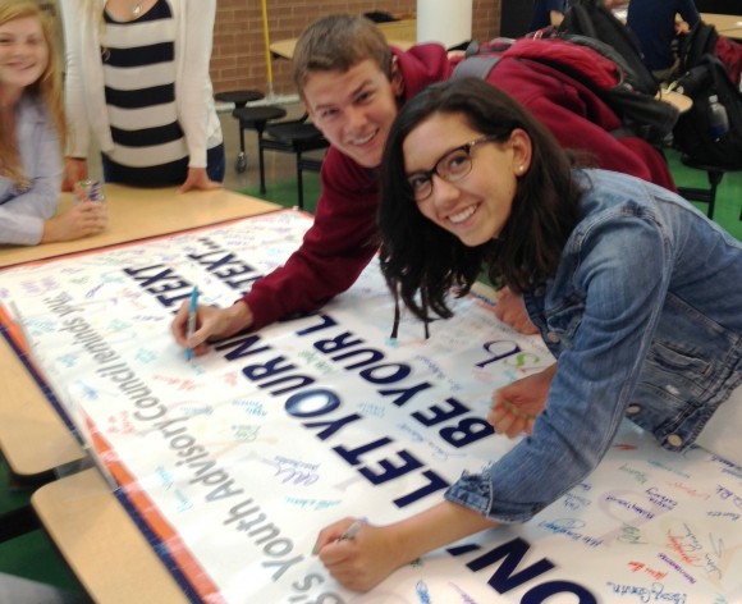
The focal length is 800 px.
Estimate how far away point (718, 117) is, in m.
3.12
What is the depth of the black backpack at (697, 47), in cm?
440.2
